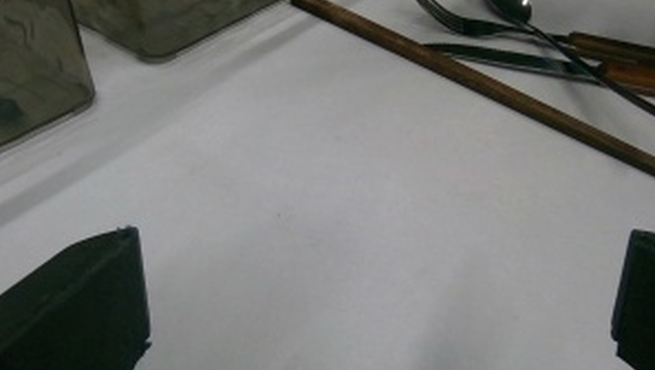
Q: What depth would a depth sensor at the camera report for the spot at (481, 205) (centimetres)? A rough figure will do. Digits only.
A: 19
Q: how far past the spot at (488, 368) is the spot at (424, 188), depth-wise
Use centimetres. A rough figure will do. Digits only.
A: 5
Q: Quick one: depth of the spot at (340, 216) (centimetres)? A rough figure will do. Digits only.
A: 18
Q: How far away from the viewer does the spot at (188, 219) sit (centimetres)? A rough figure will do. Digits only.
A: 17
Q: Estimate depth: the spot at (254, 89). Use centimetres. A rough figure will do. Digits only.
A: 23
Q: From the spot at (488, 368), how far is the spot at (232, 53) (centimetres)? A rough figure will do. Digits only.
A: 19
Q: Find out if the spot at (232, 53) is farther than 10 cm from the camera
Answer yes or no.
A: yes
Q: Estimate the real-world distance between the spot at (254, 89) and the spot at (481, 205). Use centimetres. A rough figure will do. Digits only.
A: 12
